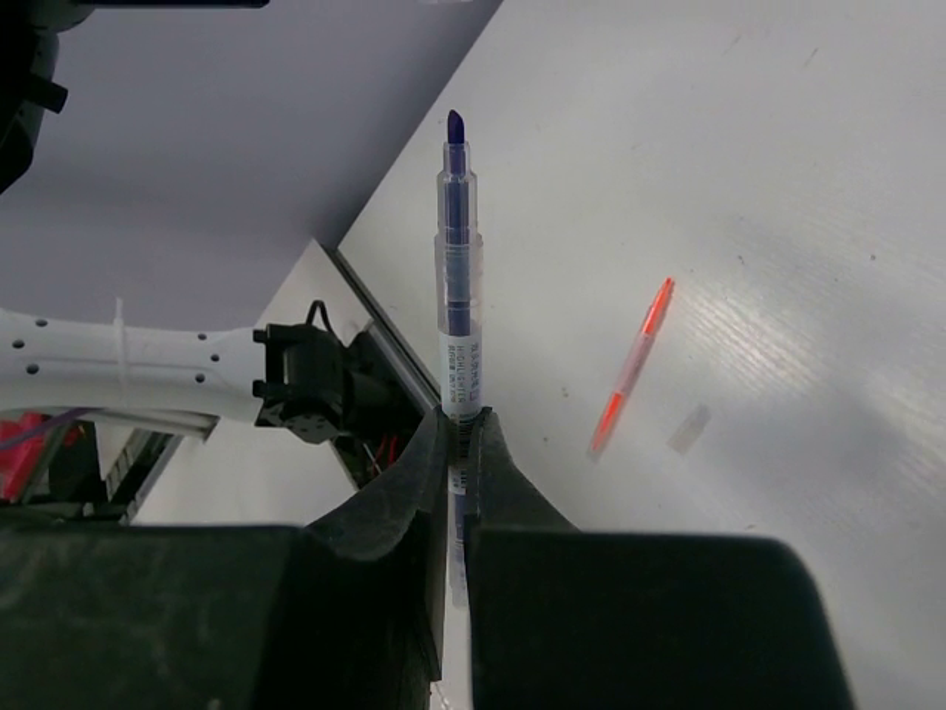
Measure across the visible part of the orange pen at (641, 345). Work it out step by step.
Real size ≈ 14.2 cm
Edges: (593, 456), (671, 279)
Apparent size = √((671 − 593)² + (456 − 279)²) = 193 px
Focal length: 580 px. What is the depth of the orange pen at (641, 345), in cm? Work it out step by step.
Depth = focal length × real size / apparent size = 580 × 14.2 / 193 = 42.7 cm
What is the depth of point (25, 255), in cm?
60.2
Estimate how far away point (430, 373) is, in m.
0.561
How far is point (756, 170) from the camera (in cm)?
40.8
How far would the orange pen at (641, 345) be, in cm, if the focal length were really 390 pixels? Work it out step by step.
Depth = focal length × real size / apparent size = 390 × 14.2 / 193 = 28.7 cm
